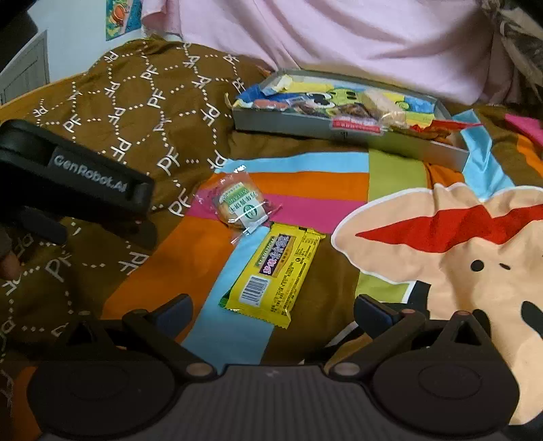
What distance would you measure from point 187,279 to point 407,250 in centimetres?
21.8

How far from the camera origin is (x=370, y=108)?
342 millimetres

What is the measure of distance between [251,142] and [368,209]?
0.204 meters

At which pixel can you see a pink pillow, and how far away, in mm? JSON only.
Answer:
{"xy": [339, 37], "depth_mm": 395}

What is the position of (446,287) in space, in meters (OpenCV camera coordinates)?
(0.161, 0.048, 0.191)

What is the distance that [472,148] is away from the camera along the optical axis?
0.296 m

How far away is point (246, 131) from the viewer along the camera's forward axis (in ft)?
1.217

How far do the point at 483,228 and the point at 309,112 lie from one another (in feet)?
0.993

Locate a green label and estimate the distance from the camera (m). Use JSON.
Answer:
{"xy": [241, 204], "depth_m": 0.253}

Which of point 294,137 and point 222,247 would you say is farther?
point 294,137

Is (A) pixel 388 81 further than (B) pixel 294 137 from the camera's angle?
Yes

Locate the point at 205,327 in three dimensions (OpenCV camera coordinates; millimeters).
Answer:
(-52, 69, 178)

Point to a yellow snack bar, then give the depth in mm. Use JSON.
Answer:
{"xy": [274, 271], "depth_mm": 213}

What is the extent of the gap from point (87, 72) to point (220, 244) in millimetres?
474

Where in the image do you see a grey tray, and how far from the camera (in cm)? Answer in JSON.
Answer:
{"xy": [298, 125], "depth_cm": 32.6}

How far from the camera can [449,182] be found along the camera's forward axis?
263mm

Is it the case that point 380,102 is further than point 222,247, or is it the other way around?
point 380,102

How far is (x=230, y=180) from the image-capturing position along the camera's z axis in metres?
0.272

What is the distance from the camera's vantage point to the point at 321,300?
193 mm

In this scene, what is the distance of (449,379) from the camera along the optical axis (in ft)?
0.141

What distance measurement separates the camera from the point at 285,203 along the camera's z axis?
0.276 m
